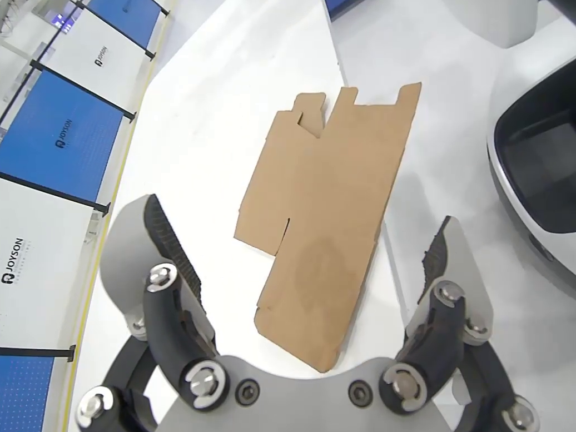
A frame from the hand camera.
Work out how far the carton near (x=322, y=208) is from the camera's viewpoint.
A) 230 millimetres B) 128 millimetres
A)
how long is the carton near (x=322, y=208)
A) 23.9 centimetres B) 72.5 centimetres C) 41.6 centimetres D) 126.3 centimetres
A)
